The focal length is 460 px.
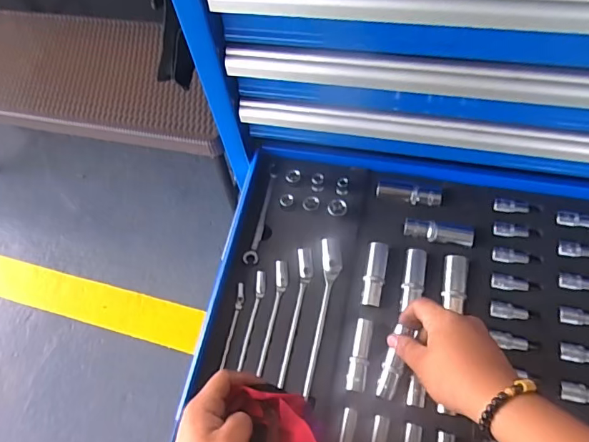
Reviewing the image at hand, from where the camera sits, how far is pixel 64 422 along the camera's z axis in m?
1.051

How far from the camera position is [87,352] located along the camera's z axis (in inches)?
43.75

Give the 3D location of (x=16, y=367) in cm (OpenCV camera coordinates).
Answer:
(-70.3, 37.1, 110.7)

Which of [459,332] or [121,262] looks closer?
[459,332]

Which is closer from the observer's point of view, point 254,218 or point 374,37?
point 374,37

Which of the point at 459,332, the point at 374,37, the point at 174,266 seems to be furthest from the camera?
the point at 174,266

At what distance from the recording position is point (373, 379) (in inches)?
19.36

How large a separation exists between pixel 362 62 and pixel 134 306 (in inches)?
35.18

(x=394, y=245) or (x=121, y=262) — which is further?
(x=121, y=262)

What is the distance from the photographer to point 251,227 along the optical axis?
58.9cm

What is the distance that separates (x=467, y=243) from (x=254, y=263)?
251mm

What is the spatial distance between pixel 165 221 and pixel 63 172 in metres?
0.388

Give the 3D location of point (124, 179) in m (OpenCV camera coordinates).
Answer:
(-0.503, -0.121, 1.315)

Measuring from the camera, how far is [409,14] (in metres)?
0.441

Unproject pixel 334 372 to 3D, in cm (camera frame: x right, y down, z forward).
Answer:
(4.2, 16.4, 50.0)

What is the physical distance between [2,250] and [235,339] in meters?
1.039

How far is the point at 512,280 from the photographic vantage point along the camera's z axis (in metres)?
0.530

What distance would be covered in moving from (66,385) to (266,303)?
811 mm

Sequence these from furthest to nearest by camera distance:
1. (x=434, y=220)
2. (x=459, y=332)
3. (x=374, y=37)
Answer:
(x=434, y=220) > (x=374, y=37) > (x=459, y=332)

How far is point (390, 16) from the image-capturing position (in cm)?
44.5

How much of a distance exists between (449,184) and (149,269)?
33.32 inches

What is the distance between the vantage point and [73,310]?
1157mm

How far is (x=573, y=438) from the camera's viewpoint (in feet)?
1.062
